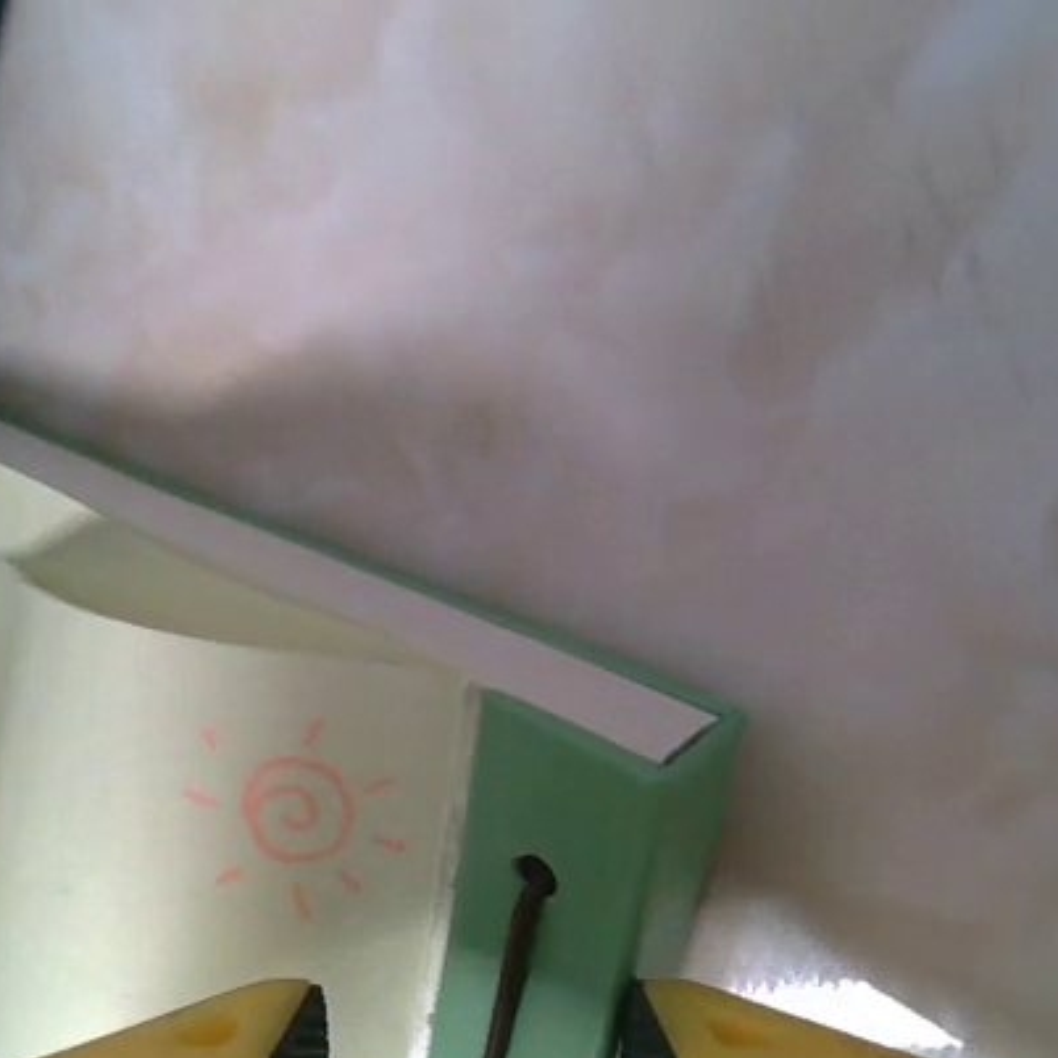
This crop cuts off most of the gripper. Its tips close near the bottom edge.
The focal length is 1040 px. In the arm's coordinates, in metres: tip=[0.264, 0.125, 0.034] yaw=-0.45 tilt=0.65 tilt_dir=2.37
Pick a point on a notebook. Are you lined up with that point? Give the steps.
Notebook: at (243, 754)
Where the gripper would land if lowered vertically: (508, 1003)
Gap right in the image: about -0.029 m
Gap up in the image: about 0.019 m
Image right, in the arm's axes = (cos(yaw), sin(yaw)) = (cos(-0.45), sin(-0.45)) = (0.900, -0.435)
Image up, in the arm's axes = (-sin(yaw), cos(yaw)) = (0.435, 0.900)
Move = gap right * image right + gap up * image up = -0.029 * (0.900, -0.435) + 0.019 * (0.435, 0.900) = (-0.018, 0.030) m
New position = tip + move = (0.264, 0.125) + (-0.018, 0.030) = (0.246, 0.155) m
Length of the move = sqrt((-0.018)^2 + 0.030^2) = 0.035 m
Lined up (within 0.02 m)? 0.035 >= 0.02, so no
